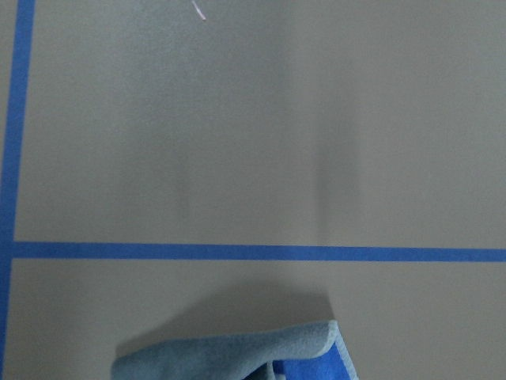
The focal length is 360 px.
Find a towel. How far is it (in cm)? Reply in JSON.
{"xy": [306, 351], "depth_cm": 24.7}
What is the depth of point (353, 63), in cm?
29.4
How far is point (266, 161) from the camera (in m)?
0.279
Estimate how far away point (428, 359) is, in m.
0.308
